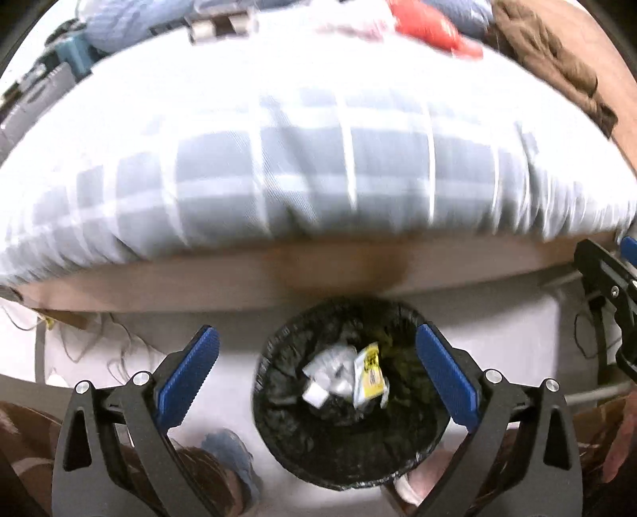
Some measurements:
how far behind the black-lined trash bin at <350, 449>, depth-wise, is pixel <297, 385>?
9.5 centimeters

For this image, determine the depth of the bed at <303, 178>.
11.6 centimeters

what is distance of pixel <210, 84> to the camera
11.5 centimeters

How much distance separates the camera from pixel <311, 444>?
31.3 centimeters

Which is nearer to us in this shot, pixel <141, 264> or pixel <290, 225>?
pixel <290, 225>

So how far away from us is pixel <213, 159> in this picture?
10.9 centimeters

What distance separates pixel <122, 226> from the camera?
11.2 centimeters

